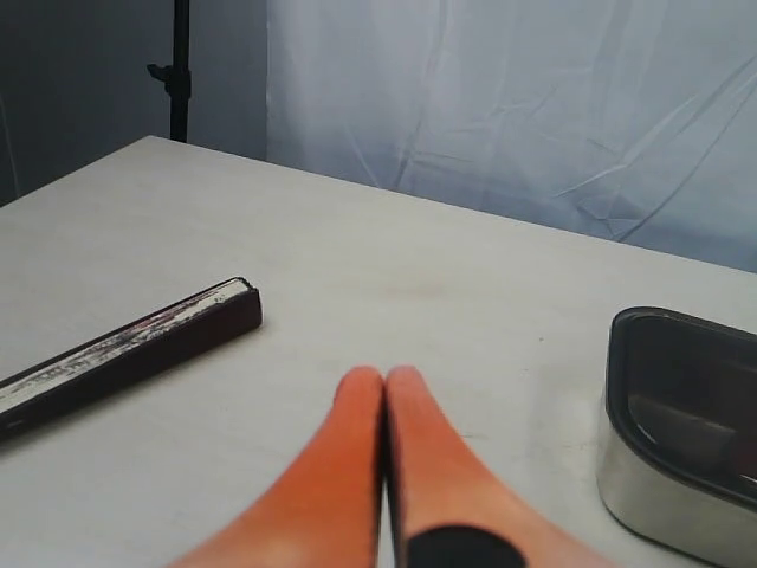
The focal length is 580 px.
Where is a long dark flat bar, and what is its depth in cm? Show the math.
Position in the image: (125, 349)
Opposite edges: (113, 331), (136, 383)
Size in pixels = sqrt((136 - 113)^2 + (383 - 331)^2) = 57 px
Physical size ≈ 3.7 cm
Distance = focal length * physical size / size in pixels = 580 * 3.7 / 57 = 37.6 cm
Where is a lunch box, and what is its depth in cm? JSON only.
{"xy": [664, 491], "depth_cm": 30.0}
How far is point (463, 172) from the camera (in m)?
0.770
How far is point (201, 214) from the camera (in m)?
0.591
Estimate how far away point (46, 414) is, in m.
0.338
